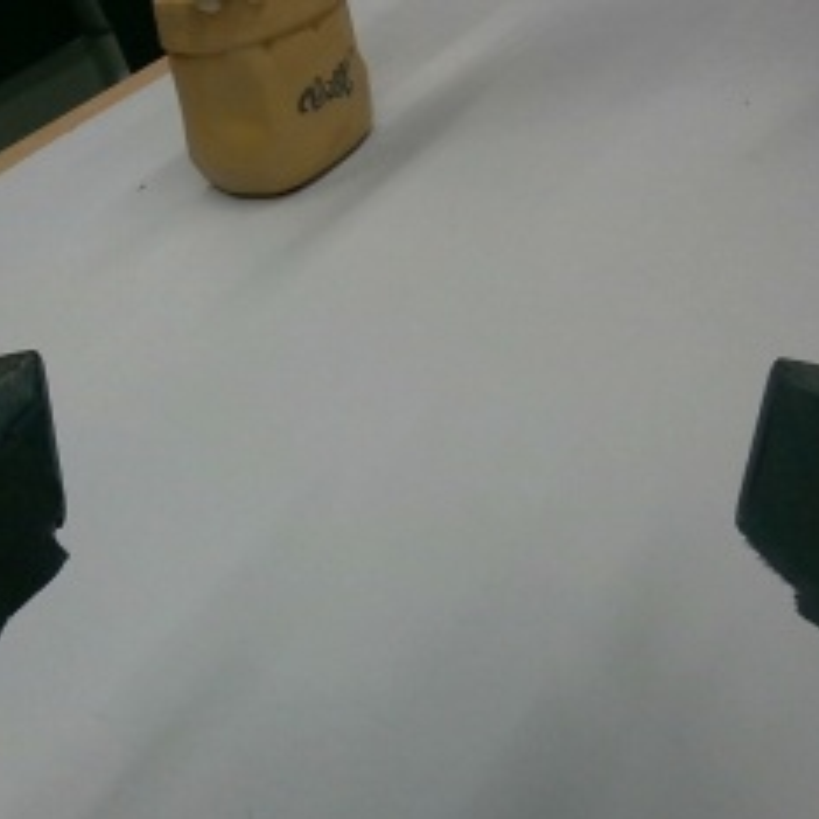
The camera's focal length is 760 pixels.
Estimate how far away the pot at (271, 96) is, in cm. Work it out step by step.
True span ≈ 7.9 cm
Edge pixels: (180, 106), (365, 68)
Apparent span = √((365 − 180)² + (106 − 68)²) = 189 px
Depth = focal length × true span ÷ apparent span = 760 × 7.9 ÷ 189 = 31.8 cm
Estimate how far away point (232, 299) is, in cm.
27.3
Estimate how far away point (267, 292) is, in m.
0.271
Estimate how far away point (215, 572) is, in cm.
18.6
